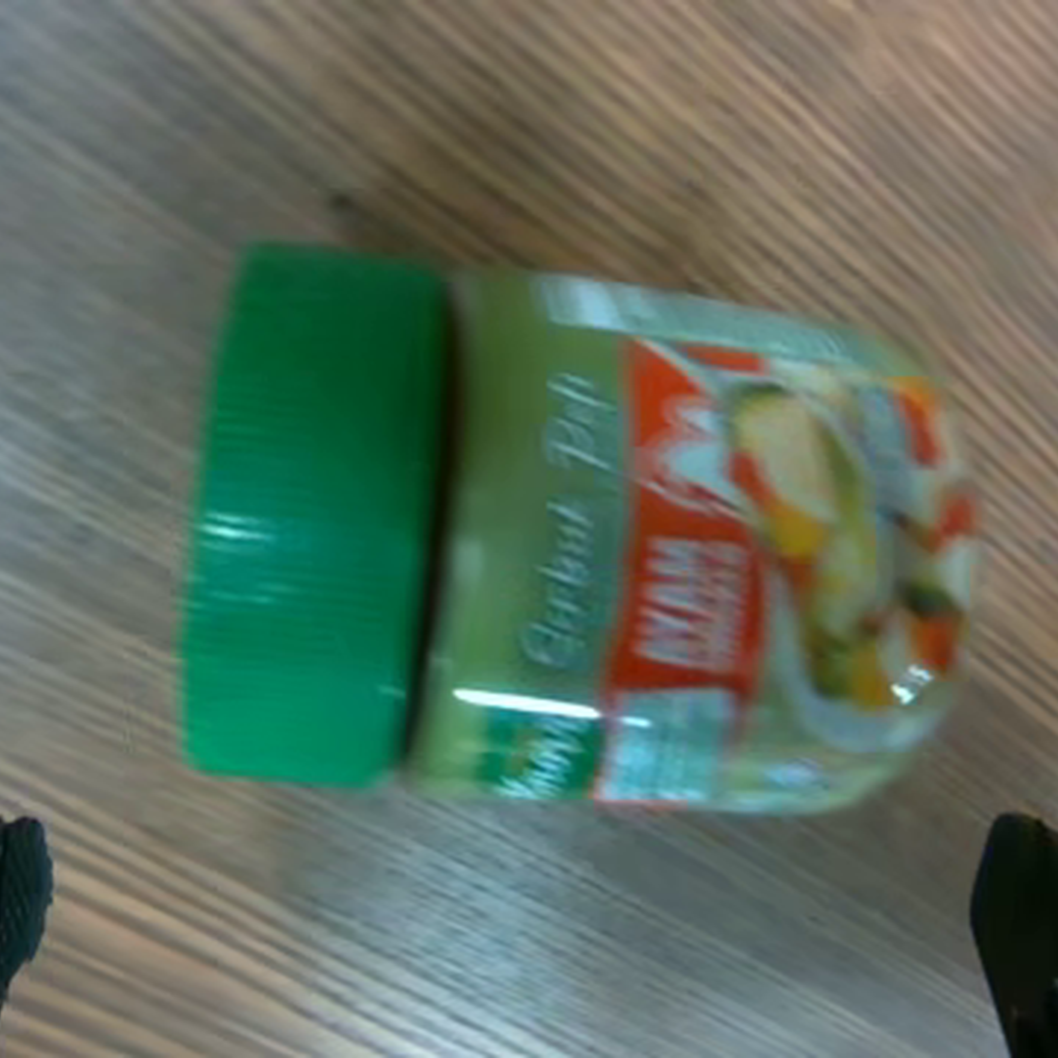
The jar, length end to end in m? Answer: 0.083 m
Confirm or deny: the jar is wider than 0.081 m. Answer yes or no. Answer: no
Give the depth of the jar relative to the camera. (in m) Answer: 0.093 m
